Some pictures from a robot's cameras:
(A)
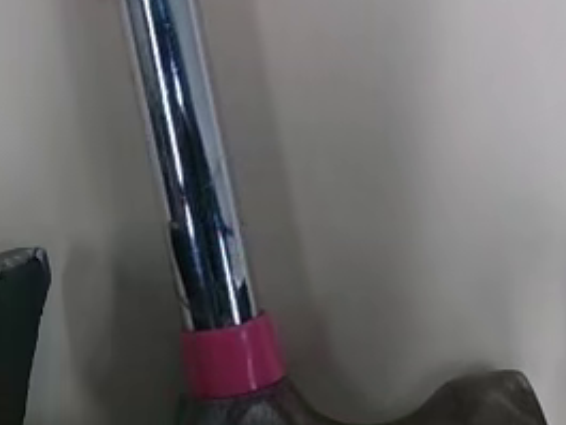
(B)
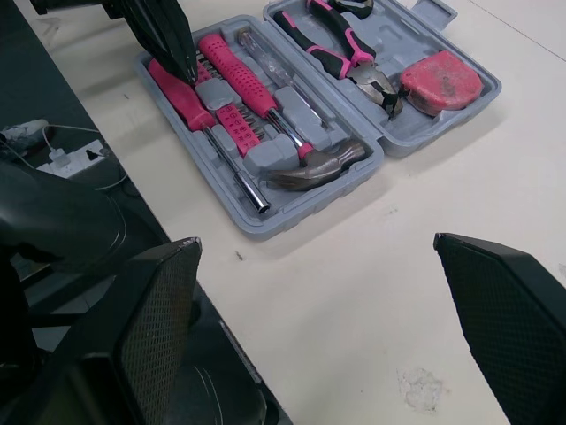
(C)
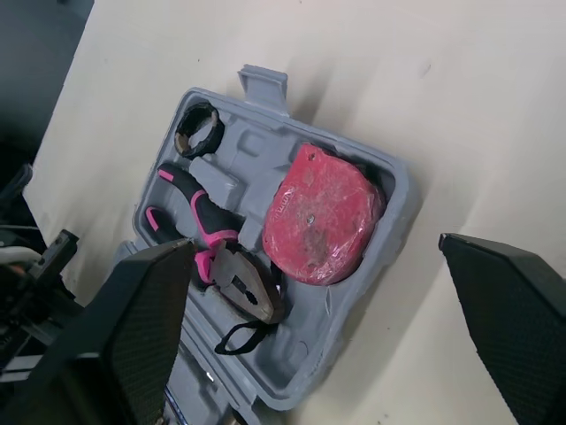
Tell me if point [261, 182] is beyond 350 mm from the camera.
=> No.
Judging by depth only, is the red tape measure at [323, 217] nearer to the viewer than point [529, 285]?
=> No.
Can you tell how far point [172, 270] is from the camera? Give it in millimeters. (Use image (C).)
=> Depth: 83 mm.
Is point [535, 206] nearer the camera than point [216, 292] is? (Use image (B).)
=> No.
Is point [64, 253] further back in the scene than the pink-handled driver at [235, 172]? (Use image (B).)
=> Yes.
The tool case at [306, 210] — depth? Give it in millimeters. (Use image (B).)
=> The camera is 241 mm from the tool case at [306, 210].
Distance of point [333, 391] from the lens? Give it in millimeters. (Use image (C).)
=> Point [333, 391] sits about 162 mm away.
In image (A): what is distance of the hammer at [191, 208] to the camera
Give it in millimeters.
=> Depth: 97 mm.
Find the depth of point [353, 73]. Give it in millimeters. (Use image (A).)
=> 105 mm.
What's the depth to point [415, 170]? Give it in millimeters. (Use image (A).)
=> Point [415, 170] sits about 105 mm away.
